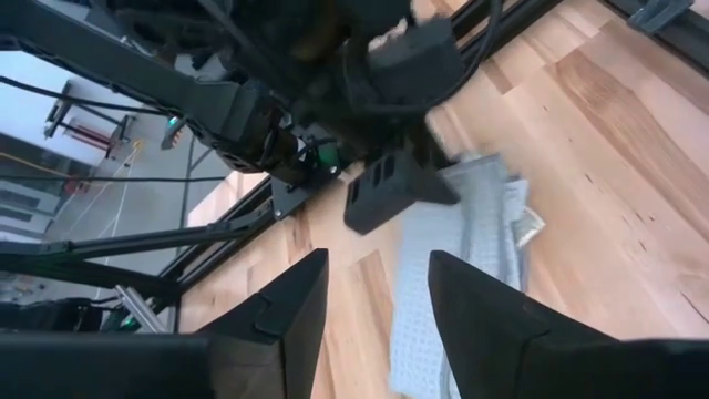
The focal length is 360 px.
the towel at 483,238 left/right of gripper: right
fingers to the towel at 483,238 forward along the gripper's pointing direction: 181 mm
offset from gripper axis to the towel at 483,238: right: 102 mm; down: 81 mm
